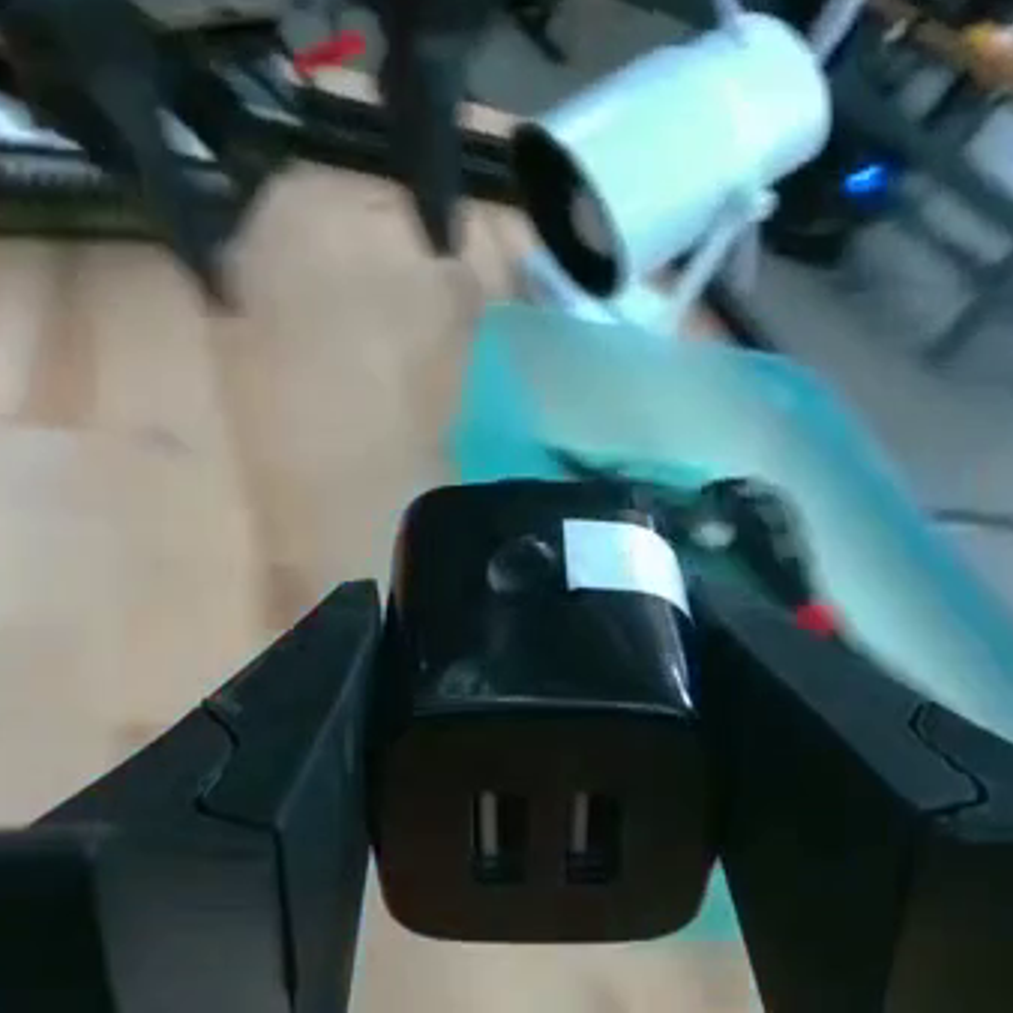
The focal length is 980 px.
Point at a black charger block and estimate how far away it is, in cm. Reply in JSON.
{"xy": [543, 708], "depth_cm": 8.4}
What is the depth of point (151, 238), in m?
0.476
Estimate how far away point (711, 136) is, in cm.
50.0
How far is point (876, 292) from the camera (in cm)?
334.4
